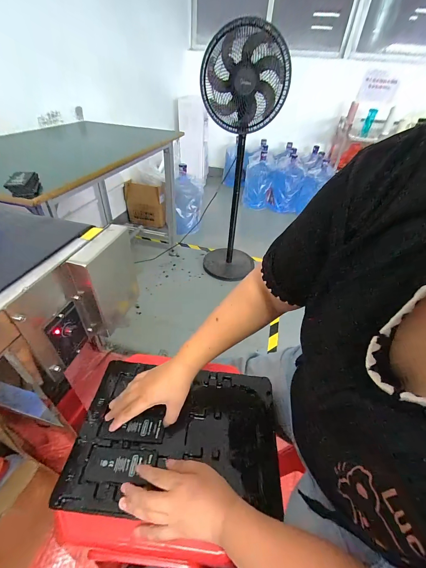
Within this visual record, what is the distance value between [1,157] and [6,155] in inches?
0.85

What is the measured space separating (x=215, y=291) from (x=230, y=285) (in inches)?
4.18

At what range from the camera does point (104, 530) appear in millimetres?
344

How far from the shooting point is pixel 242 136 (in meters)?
1.126

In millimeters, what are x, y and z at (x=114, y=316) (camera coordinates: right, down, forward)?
(-492, 161, 1233)

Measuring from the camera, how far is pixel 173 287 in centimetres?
149.3

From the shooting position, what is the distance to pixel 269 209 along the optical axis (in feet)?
7.769

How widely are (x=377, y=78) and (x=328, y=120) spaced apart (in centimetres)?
40.3

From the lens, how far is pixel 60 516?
13.66 inches

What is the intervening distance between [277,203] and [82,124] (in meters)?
1.623

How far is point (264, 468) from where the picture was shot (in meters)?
0.392

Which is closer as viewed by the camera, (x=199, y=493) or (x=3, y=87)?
(x=199, y=493)

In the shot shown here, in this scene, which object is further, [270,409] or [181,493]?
[270,409]

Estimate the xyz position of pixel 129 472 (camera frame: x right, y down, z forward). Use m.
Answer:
(-0.127, 0.287, 0.377)

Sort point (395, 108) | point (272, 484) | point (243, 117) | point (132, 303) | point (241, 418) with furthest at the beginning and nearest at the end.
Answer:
point (395, 108) > point (132, 303) > point (243, 117) > point (241, 418) > point (272, 484)

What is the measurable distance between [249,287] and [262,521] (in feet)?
0.945

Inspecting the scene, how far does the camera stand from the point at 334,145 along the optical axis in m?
2.199

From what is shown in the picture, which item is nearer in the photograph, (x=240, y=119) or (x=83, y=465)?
(x=83, y=465)

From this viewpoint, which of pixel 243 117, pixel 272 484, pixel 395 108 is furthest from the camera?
pixel 395 108

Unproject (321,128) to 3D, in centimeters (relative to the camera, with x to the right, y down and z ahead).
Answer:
(100.0, -143.9, 228.4)

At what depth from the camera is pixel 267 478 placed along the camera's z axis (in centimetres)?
37.9

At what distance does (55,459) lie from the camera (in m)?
0.722

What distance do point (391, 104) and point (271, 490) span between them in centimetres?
275.0
